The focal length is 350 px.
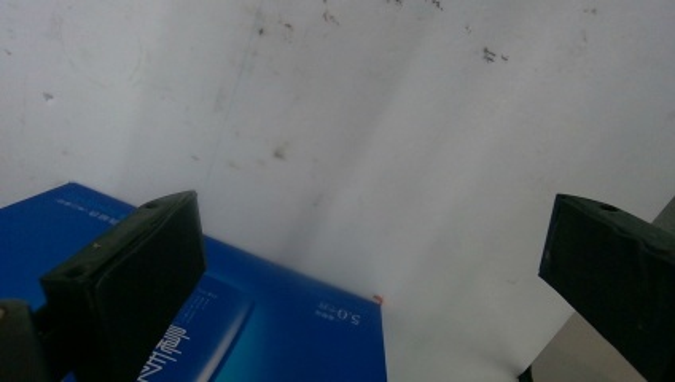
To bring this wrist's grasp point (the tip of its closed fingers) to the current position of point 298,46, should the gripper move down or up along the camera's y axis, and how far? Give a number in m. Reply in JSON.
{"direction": "up", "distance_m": 0.095}

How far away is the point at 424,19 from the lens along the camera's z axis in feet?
0.659

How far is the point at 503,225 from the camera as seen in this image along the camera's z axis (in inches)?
9.59

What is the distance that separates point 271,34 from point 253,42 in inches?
0.47

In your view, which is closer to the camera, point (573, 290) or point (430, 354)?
point (573, 290)

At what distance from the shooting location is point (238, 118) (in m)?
0.225

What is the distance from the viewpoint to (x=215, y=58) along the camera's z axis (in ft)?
0.697

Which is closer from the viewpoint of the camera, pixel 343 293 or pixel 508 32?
pixel 508 32

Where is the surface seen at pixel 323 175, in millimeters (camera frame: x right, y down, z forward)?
(-10, -11, 236)

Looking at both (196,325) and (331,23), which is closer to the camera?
(196,325)

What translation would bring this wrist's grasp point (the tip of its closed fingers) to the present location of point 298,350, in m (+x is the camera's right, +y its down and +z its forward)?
(-0.032, 0.083, 0.083)

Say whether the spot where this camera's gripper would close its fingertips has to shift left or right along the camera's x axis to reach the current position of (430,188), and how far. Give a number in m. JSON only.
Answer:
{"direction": "right", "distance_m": 0.054}

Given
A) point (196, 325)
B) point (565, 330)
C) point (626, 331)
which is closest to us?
point (626, 331)

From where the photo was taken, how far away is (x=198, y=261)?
88 mm

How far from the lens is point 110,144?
234mm

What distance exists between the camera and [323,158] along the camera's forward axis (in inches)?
9.12

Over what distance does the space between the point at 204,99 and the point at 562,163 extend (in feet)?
0.780

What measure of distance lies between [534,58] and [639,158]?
0.100 metres

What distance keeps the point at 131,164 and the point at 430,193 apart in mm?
208

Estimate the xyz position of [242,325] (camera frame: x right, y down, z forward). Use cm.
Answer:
(-5.4, 7.6, 19.4)

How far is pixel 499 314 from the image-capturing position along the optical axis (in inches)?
10.64

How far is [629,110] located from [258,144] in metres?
0.236

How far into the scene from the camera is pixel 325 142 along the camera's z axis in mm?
228

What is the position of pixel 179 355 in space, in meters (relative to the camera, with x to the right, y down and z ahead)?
(-0.075, 0.078, 0.163)

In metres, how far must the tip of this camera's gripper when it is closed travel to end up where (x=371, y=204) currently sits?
0.129

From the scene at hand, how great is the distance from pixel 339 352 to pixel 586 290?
160mm

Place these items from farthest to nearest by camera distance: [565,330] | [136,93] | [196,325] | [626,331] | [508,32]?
[565,330] → [136,93] → [508,32] → [196,325] → [626,331]
